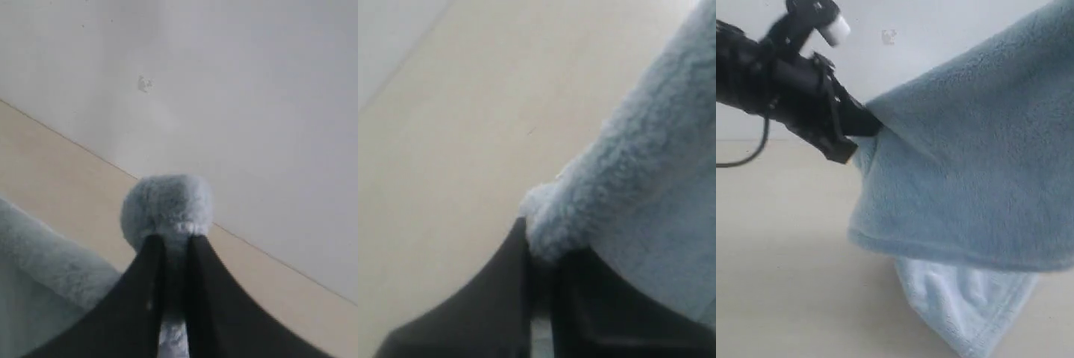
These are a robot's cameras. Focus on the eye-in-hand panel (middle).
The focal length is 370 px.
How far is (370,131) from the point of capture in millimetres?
510

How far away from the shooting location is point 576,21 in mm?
537

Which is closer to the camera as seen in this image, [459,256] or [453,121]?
[459,256]

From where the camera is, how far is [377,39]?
0.47 meters

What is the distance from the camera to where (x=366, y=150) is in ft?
1.63

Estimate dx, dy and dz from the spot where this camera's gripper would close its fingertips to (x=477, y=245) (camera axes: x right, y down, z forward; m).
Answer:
(-0.068, 0.046, 0.281)

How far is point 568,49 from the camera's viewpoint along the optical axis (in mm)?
512

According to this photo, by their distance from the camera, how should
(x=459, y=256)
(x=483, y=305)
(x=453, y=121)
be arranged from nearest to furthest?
(x=483, y=305) → (x=459, y=256) → (x=453, y=121)

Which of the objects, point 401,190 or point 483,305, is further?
point 401,190

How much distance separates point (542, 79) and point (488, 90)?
7.6cm

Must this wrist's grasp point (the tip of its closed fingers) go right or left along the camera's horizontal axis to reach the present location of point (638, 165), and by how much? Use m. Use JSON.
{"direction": "right", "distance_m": 0.023}

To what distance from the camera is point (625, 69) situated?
47.6cm

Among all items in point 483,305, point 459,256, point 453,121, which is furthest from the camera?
point 453,121

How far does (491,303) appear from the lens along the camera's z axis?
0.223 ft

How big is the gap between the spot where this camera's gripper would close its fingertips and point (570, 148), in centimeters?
32.3

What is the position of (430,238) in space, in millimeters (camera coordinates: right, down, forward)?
(-119, 67, 416)

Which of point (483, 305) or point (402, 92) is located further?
point (402, 92)

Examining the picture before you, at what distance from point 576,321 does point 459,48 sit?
0.56 meters

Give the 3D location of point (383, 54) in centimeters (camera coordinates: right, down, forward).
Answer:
(-20.5, -16.6, 49.0)

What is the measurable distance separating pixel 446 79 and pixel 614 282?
50.4 cm

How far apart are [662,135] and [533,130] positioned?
0.37m

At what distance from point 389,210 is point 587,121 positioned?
262 mm

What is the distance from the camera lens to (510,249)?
0.09 m

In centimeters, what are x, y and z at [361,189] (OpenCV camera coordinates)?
(-22.0, 1.3, 46.7)

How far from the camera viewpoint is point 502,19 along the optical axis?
22.42 inches

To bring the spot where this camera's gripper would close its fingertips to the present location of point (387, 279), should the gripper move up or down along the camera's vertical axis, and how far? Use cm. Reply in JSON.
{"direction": "down", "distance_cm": 8.1}

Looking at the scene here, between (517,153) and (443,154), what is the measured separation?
98mm
